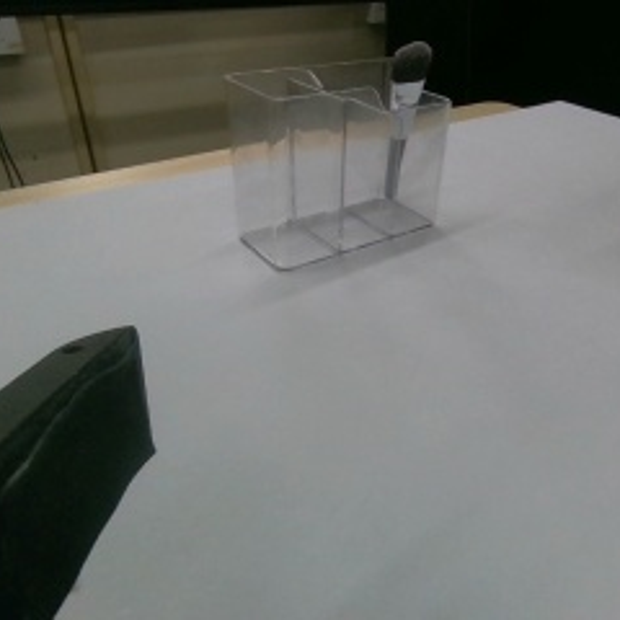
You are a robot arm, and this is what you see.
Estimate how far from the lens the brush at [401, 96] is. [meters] 0.321 meters
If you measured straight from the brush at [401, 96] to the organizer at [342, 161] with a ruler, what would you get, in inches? 2.0 inches
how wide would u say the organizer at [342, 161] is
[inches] 5.3 inches
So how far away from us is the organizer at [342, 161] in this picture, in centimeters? 31.5 centimeters
